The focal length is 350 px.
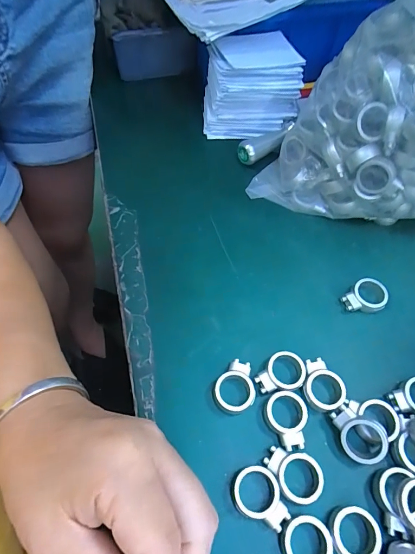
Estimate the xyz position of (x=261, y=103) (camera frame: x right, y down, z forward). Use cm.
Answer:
(5.2, -16.6, 33.4)

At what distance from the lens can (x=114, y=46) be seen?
0.387 meters

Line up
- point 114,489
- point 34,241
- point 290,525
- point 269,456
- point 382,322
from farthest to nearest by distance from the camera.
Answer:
1. point 34,241
2. point 382,322
3. point 269,456
4. point 290,525
5. point 114,489

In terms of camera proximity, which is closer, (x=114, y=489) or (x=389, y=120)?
(x=114, y=489)

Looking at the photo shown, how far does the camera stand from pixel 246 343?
25.0 centimetres

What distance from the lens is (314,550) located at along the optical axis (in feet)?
0.612

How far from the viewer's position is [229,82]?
12.17 inches

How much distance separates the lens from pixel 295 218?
0.313 meters

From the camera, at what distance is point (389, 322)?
26.1cm

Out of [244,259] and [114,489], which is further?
[244,259]

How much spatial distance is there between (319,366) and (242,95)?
0.814ft

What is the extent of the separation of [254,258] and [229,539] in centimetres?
19.2

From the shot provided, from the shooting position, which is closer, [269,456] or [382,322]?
[269,456]

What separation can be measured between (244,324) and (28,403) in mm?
147

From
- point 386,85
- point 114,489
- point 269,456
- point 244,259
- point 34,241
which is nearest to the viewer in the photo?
point 114,489

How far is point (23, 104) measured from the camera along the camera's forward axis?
37.9 centimetres

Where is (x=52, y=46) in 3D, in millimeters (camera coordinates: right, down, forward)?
(-158, -235, 355)

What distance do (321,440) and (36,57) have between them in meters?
0.425

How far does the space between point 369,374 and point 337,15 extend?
0.344 metres

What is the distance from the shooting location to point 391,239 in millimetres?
301

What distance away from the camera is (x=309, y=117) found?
11.03 inches

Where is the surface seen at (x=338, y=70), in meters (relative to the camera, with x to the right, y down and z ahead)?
(0.102, -0.161, 0.271)

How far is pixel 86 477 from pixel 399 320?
0.233m
